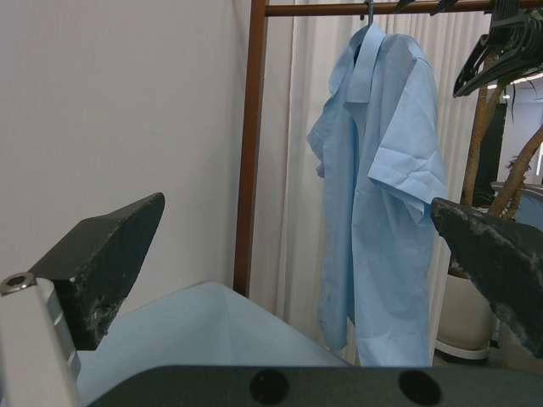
1. I'd like the distance from the camera to the spot at pixel (512, 50).
1) 111.8cm 2) 52.1cm
2
